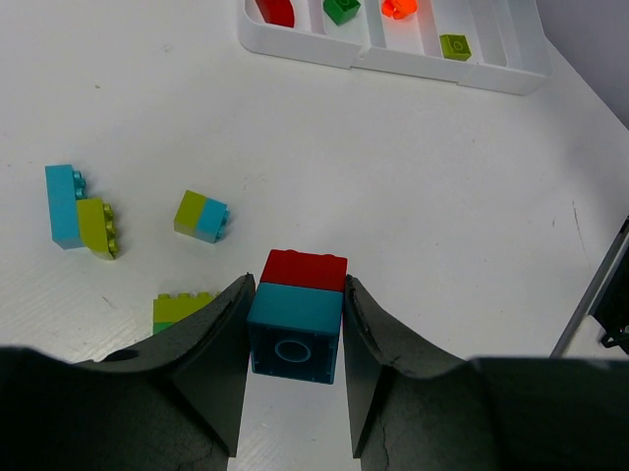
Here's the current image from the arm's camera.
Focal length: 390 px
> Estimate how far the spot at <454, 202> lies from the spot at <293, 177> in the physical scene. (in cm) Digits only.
20.4
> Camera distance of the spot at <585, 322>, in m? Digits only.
0.481
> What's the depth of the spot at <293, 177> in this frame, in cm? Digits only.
41.0
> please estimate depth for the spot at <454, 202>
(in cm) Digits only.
47.0
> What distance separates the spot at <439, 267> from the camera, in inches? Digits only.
17.3
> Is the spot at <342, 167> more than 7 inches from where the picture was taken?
Yes.
